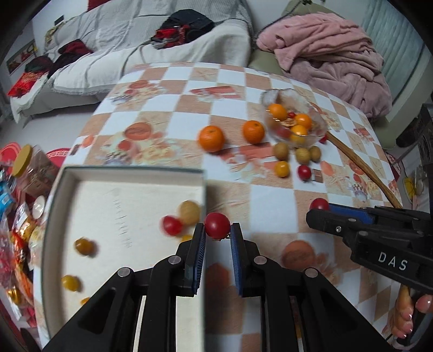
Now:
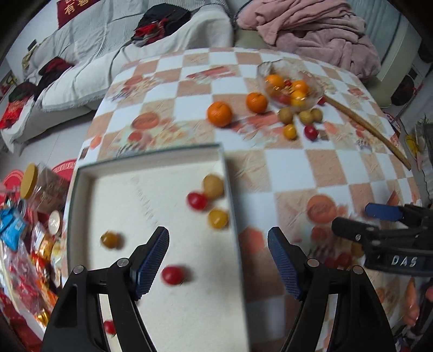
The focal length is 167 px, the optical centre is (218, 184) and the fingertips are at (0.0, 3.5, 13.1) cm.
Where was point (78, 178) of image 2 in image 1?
[64, 176]
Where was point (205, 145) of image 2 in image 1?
[188, 169]
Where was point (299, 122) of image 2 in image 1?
[295, 159]
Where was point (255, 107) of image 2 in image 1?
[251, 137]
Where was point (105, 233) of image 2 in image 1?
[80, 239]
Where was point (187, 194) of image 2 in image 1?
[163, 216]
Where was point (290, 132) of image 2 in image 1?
[281, 170]
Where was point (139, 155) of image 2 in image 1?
[123, 167]
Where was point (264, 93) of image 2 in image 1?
[263, 123]
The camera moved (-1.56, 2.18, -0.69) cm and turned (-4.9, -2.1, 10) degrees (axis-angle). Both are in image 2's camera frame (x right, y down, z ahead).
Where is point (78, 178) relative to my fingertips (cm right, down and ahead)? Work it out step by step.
In image 1: (64, 176)
Lens distortion: too large to triangulate
Depth by eye ≈ 17.7 cm
Right of the camera ≈ -19.9 cm
Down from the camera ≈ -0.9 cm
From the fingertips = (right, down, depth) - fingertips = (-19.9, -0.9, 17.7) - (0.0, 3.5, 13.1) = (-19.9, -4.4, 4.6) cm
Would the fingertips close on that exact spot? no
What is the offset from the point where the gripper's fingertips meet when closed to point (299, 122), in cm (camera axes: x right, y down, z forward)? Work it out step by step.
In image 1: (295, 159)
Lens distortion: too large to triangulate
Depth by eye ≈ 24.6 cm
Right of the camera ≈ 13.9 cm
Down from the camera ≈ -10.5 cm
From the fingertips = (right, down, depth) - fingertips = (13.9, -10.5, 24.6) - (0.0, 3.5, 13.1) = (13.9, -14.0, 11.5) cm
Would the fingertips close on that exact spot? no
